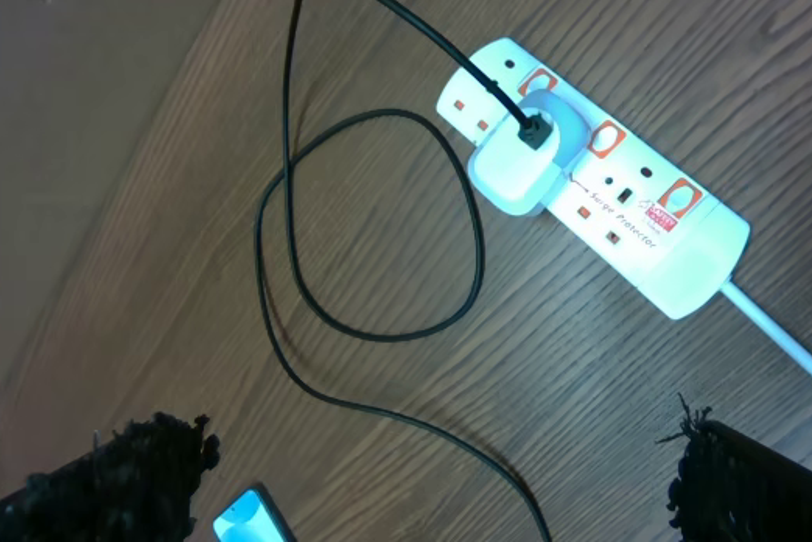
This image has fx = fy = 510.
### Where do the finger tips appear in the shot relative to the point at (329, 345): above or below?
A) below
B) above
A

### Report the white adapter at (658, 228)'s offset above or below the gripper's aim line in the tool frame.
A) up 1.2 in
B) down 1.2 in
B

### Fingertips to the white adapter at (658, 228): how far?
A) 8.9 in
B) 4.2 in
A

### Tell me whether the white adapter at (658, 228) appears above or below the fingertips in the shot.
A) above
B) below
A

